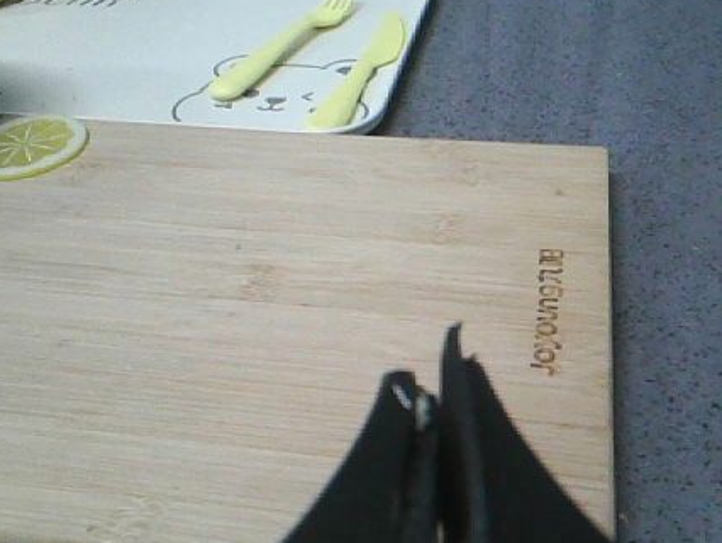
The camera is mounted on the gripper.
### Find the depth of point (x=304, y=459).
0.277 m

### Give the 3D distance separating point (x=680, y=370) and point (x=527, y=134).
0.179 m

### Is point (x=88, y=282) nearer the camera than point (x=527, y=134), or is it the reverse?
point (x=88, y=282)

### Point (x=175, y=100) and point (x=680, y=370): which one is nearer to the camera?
point (x=680, y=370)

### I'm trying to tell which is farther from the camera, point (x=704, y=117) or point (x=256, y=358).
point (x=704, y=117)

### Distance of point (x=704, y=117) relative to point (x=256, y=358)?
0.287 m

